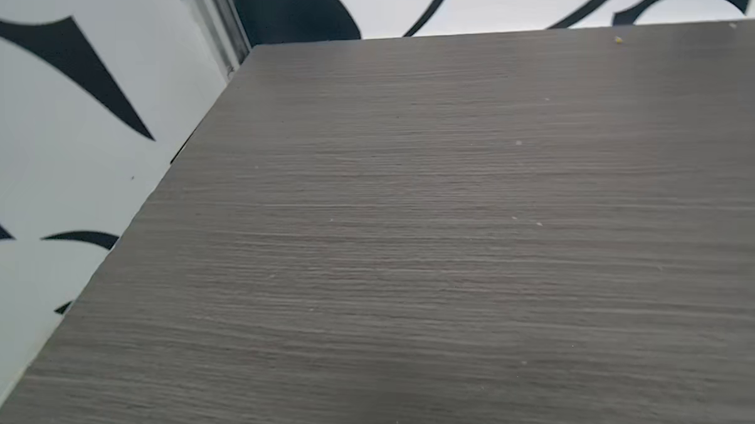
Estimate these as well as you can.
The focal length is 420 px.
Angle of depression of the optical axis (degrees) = 45
